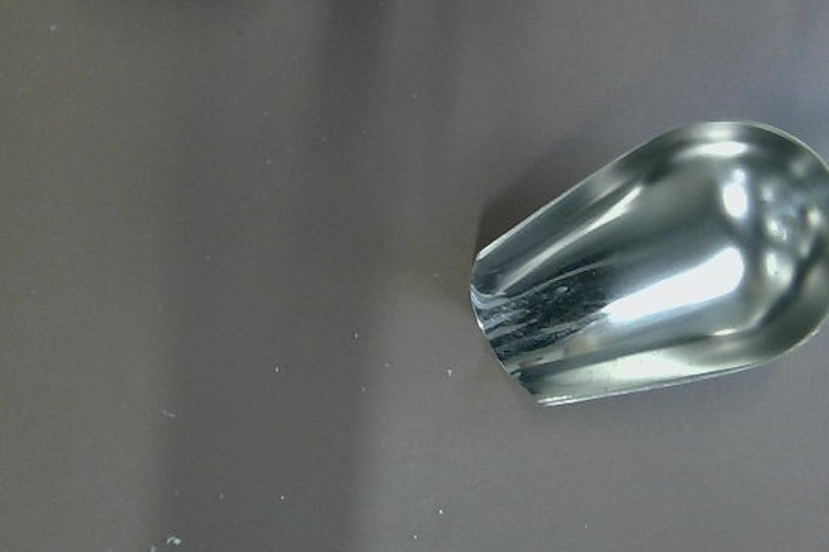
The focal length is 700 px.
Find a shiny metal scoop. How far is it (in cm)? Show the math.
Pixel: (697, 257)
Opposite edges: (698, 125), (751, 366)
Size in pixels = √((751 − 698)² + (366 − 125)²) = 247 px
True size ≈ 9.7 cm
Distance from the camera = focal length × true size / size in pixels = 700 × 9.7 / 247 = 27.5 cm
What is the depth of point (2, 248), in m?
0.30
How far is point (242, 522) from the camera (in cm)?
30.7
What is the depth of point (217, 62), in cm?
29.2
